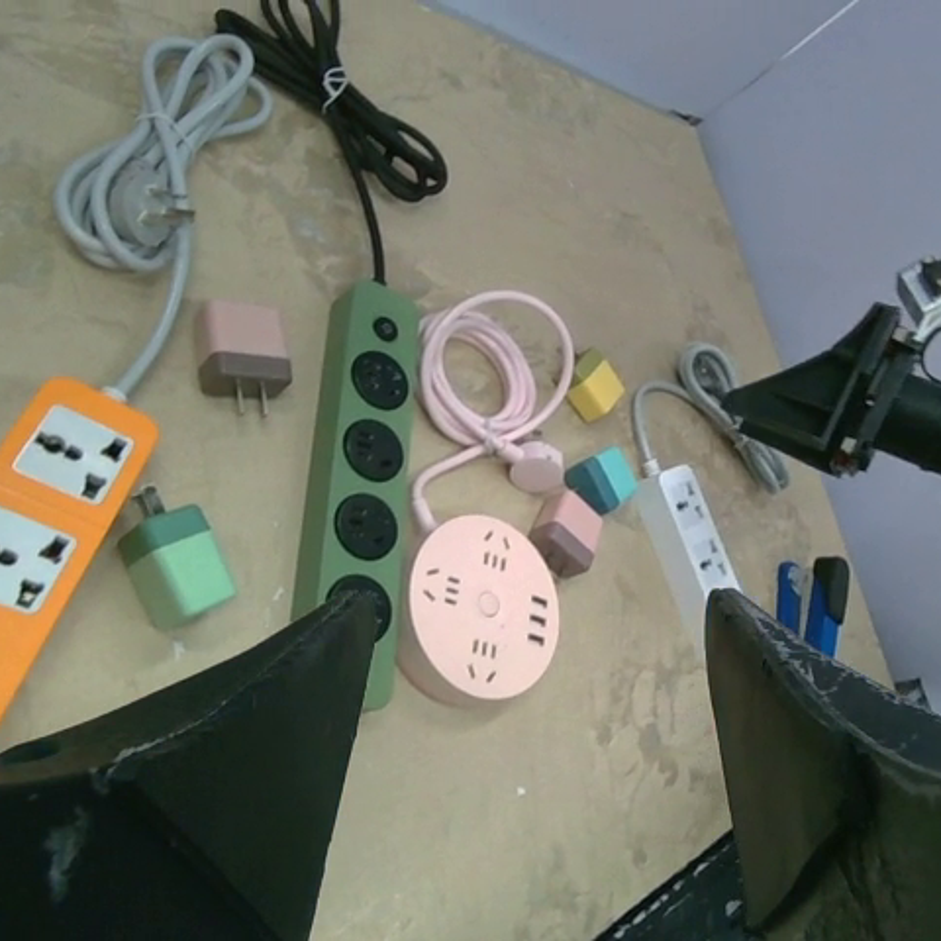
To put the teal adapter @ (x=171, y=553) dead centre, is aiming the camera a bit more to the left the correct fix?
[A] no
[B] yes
[B]
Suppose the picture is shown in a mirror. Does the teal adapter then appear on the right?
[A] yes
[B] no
[A]
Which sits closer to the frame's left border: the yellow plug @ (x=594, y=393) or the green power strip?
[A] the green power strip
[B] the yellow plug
[A]
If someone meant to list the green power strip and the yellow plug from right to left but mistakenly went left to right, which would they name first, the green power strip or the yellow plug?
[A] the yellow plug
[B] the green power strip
[B]
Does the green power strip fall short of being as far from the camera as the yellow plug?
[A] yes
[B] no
[A]
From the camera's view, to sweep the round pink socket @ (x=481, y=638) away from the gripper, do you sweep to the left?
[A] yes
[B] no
[A]
